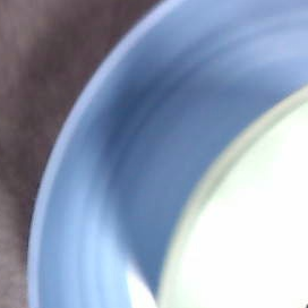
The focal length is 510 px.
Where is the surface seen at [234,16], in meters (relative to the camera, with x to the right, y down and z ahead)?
(0.025, -0.042, 0.162)

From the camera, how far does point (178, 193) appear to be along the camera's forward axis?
17.4 centimetres

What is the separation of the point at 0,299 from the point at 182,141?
3.20 inches

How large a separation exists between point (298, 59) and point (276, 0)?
0.071 feet

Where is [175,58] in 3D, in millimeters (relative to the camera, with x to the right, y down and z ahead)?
(7, -29, 161)

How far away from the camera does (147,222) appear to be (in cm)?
17.0

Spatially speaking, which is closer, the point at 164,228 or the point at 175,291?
the point at 175,291

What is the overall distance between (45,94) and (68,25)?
0.02 metres

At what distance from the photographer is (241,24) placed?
165 millimetres

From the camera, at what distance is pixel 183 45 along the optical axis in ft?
0.52

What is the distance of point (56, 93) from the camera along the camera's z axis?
0.555ft

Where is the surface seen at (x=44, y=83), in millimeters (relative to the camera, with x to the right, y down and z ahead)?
(-35, -22, 169)

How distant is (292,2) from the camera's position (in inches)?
6.51

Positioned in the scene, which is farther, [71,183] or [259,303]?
[259,303]

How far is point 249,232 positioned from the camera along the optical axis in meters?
0.18

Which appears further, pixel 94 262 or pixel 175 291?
pixel 94 262

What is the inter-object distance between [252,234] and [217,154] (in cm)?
3.1

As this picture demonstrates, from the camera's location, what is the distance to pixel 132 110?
160 millimetres

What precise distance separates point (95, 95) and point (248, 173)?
60 millimetres

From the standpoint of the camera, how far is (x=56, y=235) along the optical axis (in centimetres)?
15.6
